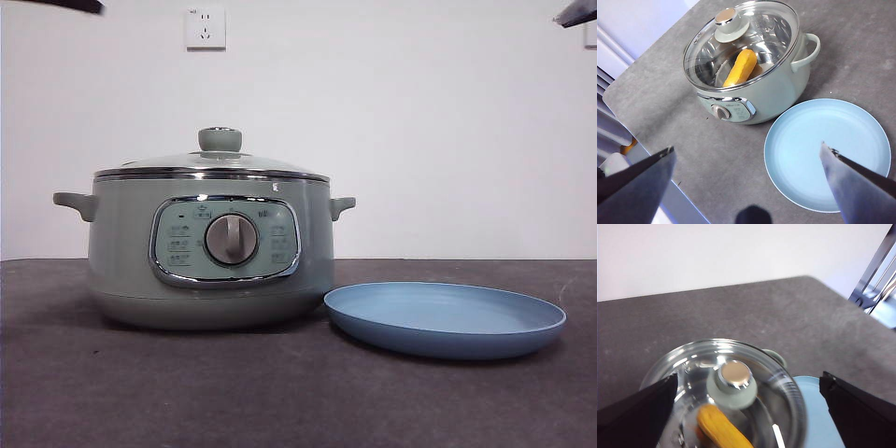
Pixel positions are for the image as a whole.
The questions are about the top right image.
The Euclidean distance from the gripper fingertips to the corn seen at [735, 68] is 33.8 centimeters.
